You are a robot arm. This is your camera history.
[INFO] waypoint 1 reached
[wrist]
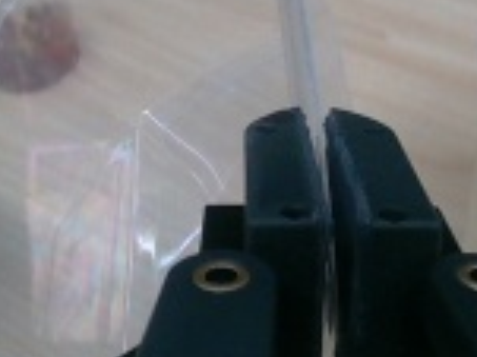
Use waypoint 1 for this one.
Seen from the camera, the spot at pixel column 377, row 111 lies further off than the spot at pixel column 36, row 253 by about 4.5cm.
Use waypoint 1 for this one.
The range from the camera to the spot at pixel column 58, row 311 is 25.5cm.
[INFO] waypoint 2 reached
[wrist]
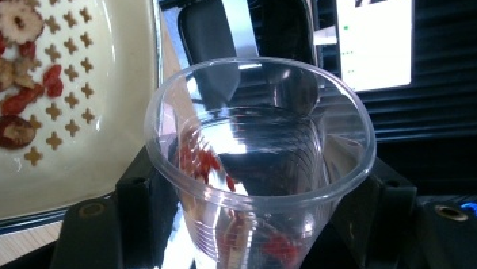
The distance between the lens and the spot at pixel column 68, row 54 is 12.8cm.
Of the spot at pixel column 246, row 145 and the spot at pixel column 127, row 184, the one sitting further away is the spot at pixel column 246, row 145.
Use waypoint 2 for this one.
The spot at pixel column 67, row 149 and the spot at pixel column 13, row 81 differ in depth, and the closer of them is the spot at pixel column 13, row 81.
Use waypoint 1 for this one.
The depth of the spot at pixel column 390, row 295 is 7.7cm.
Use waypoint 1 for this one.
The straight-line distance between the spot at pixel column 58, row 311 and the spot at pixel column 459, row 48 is 22.9cm.
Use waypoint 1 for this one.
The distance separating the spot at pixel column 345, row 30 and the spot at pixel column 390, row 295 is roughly 29.8cm.
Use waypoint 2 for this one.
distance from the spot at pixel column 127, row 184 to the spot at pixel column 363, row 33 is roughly 205.2cm
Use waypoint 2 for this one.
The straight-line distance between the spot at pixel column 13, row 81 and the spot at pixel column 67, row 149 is 3.5cm.
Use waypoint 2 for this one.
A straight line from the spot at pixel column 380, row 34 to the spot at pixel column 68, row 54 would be 203.9cm long.
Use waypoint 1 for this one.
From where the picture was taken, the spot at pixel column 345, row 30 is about 35.8cm away.
